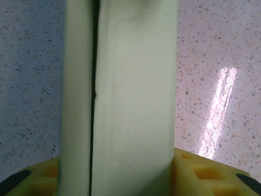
| the box near column 130, row 90 depth estimate (mm) | 65 |
| Vertical direction from the tool axis to the box near column 130, row 90 in wrist view | up |
